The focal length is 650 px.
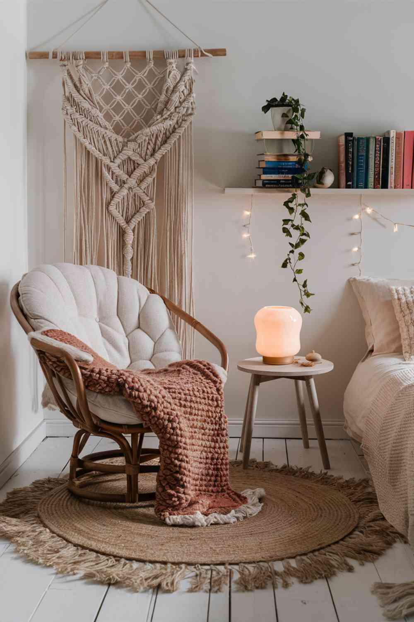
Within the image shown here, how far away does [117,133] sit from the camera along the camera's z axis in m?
3.20

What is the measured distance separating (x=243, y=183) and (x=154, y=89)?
64 cm

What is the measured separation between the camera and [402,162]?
10.2ft

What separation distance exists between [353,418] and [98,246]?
4.83 feet

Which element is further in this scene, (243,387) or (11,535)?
(243,387)

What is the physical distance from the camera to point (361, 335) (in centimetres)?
331

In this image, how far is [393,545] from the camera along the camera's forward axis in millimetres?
2037

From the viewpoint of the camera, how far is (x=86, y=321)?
8.72ft

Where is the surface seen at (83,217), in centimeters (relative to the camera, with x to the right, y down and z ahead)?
(-61, -46, 318)

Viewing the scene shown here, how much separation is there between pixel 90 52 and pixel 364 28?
1349mm

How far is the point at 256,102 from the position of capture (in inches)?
127

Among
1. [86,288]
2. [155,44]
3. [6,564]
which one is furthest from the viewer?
[155,44]

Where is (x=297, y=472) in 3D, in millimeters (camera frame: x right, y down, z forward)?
(385, 684, 2742)

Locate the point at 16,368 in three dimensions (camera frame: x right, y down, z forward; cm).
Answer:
(-86, 26, 292)

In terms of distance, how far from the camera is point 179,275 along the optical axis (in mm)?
3225

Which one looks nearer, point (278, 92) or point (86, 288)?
point (86, 288)

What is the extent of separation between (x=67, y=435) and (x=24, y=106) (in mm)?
1653

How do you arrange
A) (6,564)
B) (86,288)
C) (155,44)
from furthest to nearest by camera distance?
(155,44) → (86,288) → (6,564)

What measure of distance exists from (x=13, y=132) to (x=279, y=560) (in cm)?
216

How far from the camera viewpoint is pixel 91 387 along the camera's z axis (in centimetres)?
216

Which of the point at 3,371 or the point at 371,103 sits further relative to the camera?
the point at 371,103

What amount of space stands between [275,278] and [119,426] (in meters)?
1.38

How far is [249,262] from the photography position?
10.8 feet
